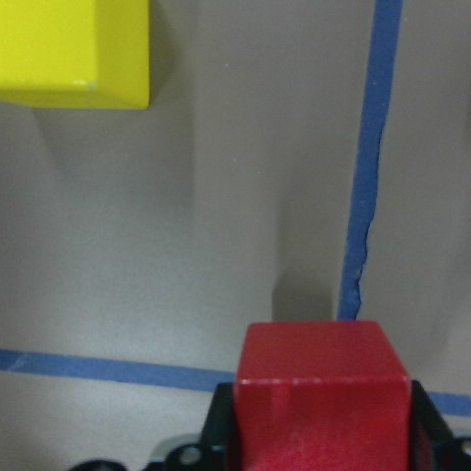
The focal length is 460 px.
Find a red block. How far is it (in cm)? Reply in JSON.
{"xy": [323, 388], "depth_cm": 13.0}
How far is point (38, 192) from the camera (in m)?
0.186
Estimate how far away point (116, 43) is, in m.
0.143
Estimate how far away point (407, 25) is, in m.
0.170
